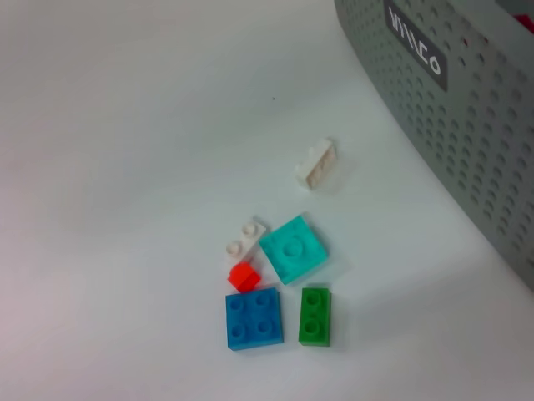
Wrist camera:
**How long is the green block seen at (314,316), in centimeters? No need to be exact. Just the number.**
3

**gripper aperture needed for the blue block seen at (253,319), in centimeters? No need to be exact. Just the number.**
3

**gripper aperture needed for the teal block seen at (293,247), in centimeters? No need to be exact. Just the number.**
3

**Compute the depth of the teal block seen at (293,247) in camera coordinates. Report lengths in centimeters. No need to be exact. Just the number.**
31

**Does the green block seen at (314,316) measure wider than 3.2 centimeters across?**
No

